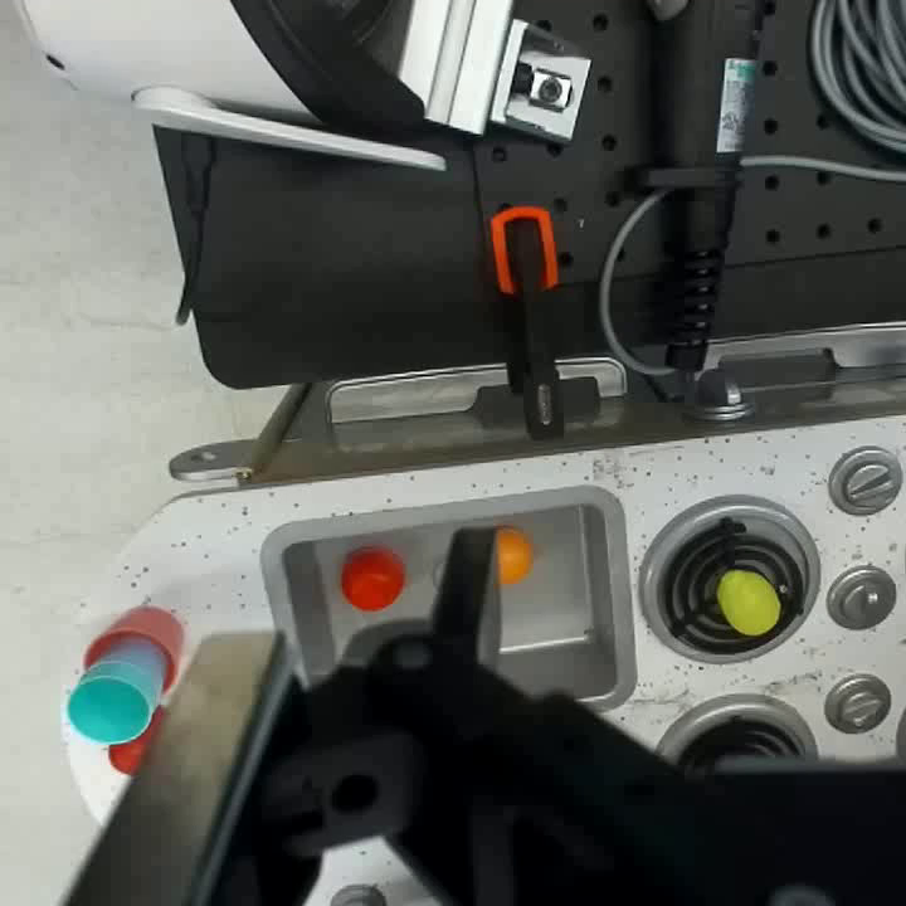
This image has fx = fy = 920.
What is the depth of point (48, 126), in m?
1.015
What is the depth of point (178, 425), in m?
1.144
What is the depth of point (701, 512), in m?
0.670
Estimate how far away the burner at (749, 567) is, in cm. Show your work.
Actual size: about 13.4 cm
Opposite edges: (647, 619), (809, 538)
Apparent size = sqrt((809 - 647)^2 + (619 - 538)^2) = 181 px
Depth = focal length * actual size / apparent size = 920 * 13.4 / 181 = 68.1 cm
